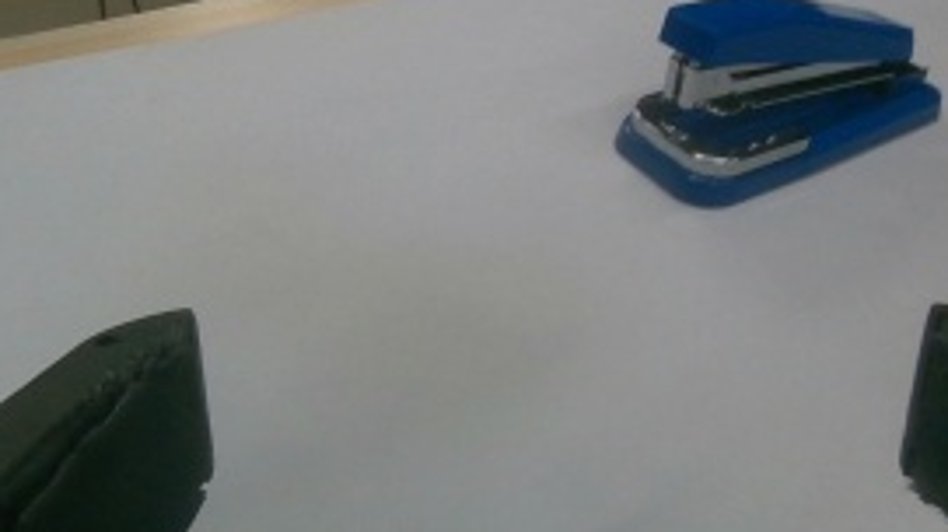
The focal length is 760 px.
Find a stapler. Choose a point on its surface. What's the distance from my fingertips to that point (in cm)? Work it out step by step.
Where the fingertips would meet: at (544, 341), depth: about 11.4 cm
Stapler: at (795, 82), depth: about 27.8 cm
Ahead = object depth - fingertip depth = 27.8 - 11.4 = 16.4 cm
Right of the fingertips: about 10.6 cm
Down from the fingertips: about -8.4 cm
Total distance = sqrt(ahead^2 + right^2 + down^2) = sqrt(16.4^2 + 10.6^2 + (-8.4)^2) = 21.3 cm
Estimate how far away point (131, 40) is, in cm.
41.3
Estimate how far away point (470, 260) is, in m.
0.245
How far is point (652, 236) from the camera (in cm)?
25.4
